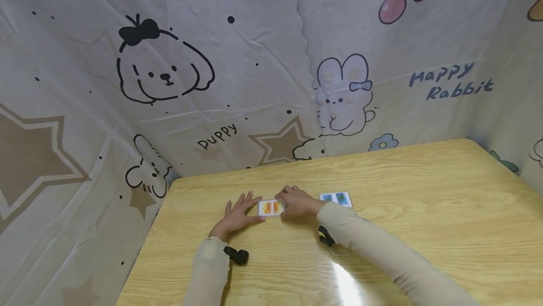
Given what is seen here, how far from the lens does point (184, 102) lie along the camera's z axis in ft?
1.780

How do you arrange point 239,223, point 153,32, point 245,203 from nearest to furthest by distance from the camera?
point 153,32
point 239,223
point 245,203

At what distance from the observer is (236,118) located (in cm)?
58.1

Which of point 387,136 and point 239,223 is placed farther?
point 387,136

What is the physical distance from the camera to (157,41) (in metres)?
0.443

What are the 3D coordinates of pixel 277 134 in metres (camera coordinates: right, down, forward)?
(0.017, -0.063, 0.628)

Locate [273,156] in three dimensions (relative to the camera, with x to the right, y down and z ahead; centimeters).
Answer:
(0.7, 1.2, 69.5)

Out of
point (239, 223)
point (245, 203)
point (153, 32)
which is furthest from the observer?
point (245, 203)

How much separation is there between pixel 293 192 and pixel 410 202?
29.4cm

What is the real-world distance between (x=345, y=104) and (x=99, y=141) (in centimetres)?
63.0

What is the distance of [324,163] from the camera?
68.0 cm

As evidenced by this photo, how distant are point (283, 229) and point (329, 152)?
1.015ft

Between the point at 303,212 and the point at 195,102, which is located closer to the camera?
the point at 303,212

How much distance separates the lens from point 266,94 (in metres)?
0.534

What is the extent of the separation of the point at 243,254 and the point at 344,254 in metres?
0.227

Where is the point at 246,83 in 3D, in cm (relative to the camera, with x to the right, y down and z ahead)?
(-6.1, -19.0, 51.1)

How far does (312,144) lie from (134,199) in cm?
54.6

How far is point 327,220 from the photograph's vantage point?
41.4 centimetres

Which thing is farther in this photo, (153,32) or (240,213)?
(240,213)

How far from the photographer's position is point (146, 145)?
0.669 meters

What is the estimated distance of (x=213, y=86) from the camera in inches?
20.26

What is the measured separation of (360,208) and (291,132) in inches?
11.72

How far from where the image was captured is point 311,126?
2.001 ft
